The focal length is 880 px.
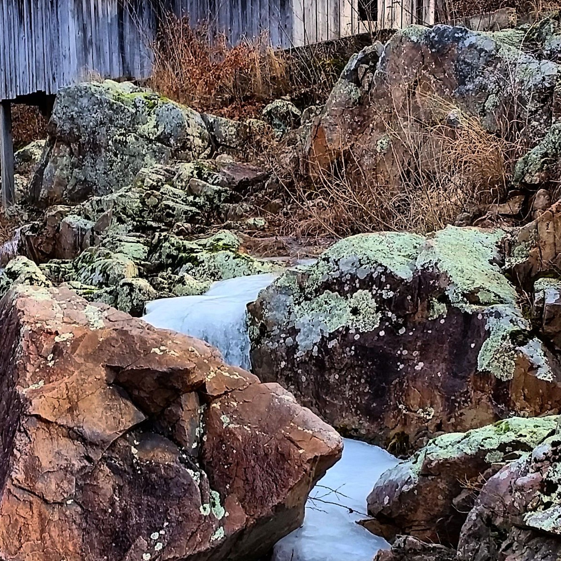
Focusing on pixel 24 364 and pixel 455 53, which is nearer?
pixel 24 364

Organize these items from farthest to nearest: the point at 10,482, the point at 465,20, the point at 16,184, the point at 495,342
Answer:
the point at 16,184 → the point at 465,20 → the point at 495,342 → the point at 10,482

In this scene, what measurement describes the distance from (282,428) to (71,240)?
5.77m

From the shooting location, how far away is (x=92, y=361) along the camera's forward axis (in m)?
3.60

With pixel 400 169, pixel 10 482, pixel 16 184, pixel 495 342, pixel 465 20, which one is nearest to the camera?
pixel 10 482

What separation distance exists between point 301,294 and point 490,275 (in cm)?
112

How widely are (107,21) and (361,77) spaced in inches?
316

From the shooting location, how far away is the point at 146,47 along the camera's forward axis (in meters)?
16.0

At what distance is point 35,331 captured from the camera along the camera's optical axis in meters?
3.58

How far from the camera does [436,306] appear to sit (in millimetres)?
4985

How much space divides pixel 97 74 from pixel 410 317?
11.8 m

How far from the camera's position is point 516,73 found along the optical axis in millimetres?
8007

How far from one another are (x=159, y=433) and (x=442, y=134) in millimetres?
5093

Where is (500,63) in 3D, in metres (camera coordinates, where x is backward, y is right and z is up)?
(-8.34, 2.05, 2.03)

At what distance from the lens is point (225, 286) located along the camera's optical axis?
6730mm

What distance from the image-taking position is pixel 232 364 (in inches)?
216

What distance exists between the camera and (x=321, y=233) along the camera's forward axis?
8.08 metres

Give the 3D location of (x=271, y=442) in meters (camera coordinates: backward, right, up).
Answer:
(-3.71, -0.04, -0.68)

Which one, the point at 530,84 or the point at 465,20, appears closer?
the point at 530,84

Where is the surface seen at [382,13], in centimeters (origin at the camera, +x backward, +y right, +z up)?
(-1769, 204, 535)

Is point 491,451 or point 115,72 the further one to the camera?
point 115,72

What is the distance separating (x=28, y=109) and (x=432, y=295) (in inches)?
764

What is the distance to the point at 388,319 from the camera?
505 centimetres
